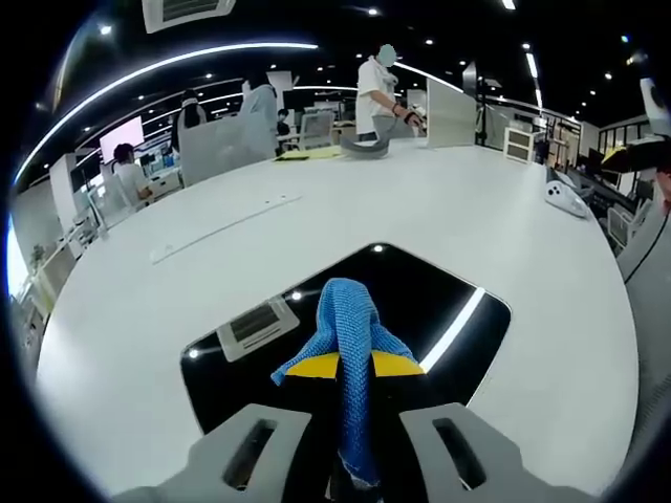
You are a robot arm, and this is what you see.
Compute the depth of the crumpled blue woven cleaning cloth @ <346, 337> in camera coordinates. Approx. 0.110 m
What's the as-the-crow-flies distance from the surface at <332, 168> to the crumpled blue woven cleaning cloth @ <346, 337>? Approx. 0.560 m
Depth estimate for the surface at <175, 161>, please. Approx. 3.632 m
I need to know: is the surface at <233, 337> over 0.1 m from the camera? Yes
Give me the range from the camera to the surface at <442, 357>. Approx. 0.123 m
between the surface at <497, 161> and the surface at <332, 168> which is further from camera The surface at <497, 161>
the depth at the surface at <231, 274>? Approx. 0.215 m
Estimate the distance between the camera and the surface at <300, 209>. Approx. 0.344 m
